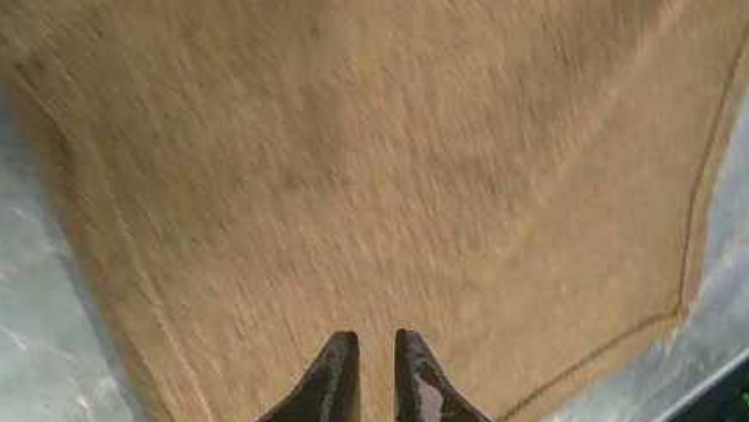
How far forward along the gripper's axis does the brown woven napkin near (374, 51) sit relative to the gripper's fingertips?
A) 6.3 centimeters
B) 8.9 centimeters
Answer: A
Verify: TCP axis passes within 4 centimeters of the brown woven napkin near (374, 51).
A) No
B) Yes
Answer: B
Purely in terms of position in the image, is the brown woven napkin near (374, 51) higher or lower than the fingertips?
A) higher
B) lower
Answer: A
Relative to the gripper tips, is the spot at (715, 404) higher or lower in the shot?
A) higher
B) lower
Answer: B
